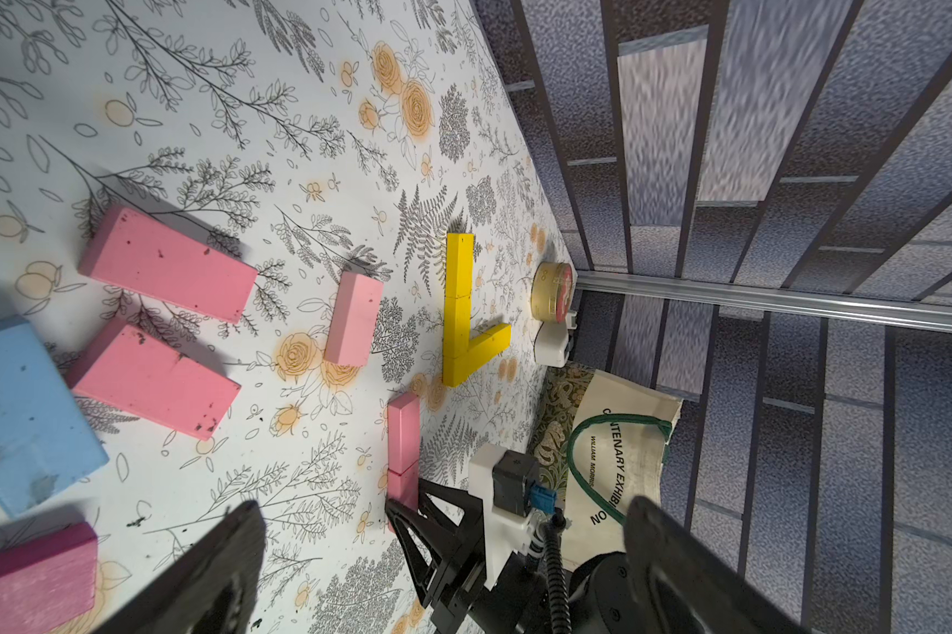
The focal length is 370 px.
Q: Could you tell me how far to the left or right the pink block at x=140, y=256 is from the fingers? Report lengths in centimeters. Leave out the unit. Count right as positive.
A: -12.0
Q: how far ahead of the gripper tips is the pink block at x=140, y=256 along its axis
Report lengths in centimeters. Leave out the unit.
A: 7.8
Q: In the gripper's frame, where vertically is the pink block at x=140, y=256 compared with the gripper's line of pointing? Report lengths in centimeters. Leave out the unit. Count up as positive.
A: 3.8
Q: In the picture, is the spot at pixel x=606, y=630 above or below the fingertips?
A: below
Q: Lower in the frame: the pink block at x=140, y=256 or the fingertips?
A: the fingertips
